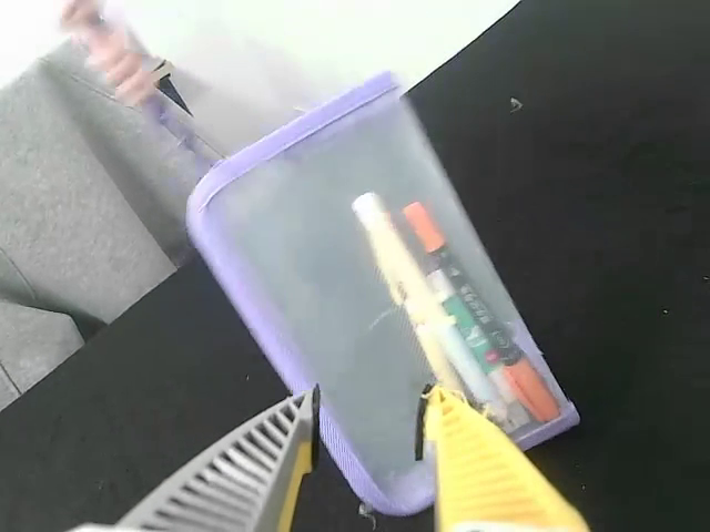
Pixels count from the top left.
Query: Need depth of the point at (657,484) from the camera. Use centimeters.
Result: 25.0 cm from the camera.
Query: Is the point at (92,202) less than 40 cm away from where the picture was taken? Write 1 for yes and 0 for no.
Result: 0
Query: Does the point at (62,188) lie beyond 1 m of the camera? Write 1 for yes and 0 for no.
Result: 0
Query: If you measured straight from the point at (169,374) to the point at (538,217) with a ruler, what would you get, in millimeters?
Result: Somewhere around 346 mm.
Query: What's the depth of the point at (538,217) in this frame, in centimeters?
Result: Looks like 39.4 cm.
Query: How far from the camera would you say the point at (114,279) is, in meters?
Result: Estimated at 0.685 m.
